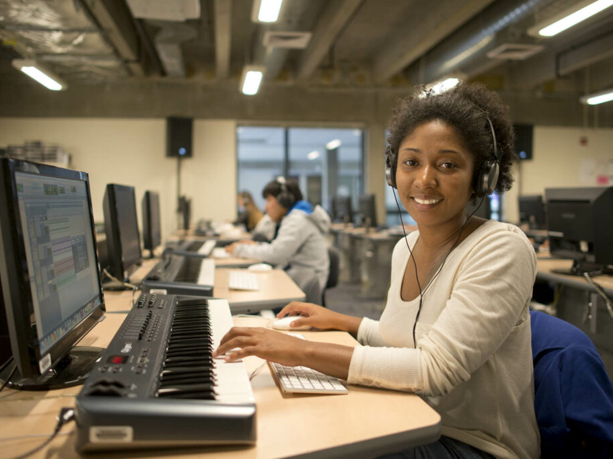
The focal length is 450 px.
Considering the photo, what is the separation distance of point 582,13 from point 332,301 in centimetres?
366

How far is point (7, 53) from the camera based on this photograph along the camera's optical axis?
6476 mm

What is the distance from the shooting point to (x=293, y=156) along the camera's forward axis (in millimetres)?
8409

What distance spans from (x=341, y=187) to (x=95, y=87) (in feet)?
15.3

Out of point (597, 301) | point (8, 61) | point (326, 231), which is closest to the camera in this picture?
point (597, 301)

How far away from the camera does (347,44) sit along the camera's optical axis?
713 cm

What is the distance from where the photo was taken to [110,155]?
7.41 meters

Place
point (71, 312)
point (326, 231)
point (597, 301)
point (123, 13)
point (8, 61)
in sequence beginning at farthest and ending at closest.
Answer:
point (8, 61)
point (123, 13)
point (326, 231)
point (597, 301)
point (71, 312)

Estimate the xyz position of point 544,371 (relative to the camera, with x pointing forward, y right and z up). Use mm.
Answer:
(1058, 557, -333)

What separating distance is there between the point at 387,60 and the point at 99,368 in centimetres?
732

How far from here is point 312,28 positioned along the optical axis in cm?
566

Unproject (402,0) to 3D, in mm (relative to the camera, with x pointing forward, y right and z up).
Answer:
(5434, 1148, 2753)

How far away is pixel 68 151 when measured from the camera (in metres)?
7.27

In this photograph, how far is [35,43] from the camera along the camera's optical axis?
5.08 meters

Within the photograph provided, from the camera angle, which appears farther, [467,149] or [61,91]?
[61,91]

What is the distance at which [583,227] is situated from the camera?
2633mm

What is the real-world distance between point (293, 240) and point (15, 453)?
2.57 meters

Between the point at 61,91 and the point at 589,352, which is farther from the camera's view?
the point at 61,91

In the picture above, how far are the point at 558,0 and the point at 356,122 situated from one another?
13.7 feet

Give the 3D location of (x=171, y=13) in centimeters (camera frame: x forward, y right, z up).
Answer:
(423, -125, 201)

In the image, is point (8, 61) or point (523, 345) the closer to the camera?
point (523, 345)

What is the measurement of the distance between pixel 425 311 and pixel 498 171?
387 mm

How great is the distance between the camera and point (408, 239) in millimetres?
1395
